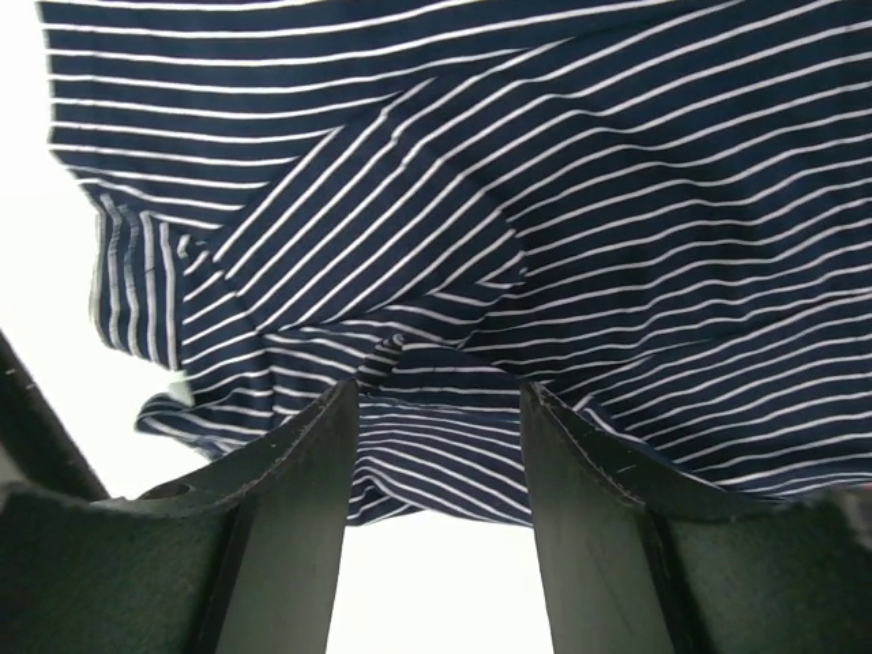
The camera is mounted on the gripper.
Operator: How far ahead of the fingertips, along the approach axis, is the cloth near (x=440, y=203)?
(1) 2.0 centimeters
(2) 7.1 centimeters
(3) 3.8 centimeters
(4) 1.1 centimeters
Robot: 3
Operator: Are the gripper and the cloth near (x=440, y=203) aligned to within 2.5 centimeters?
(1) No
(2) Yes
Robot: 1
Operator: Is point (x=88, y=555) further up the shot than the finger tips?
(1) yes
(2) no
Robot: 2
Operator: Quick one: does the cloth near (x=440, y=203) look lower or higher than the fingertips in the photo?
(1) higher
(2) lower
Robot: 1
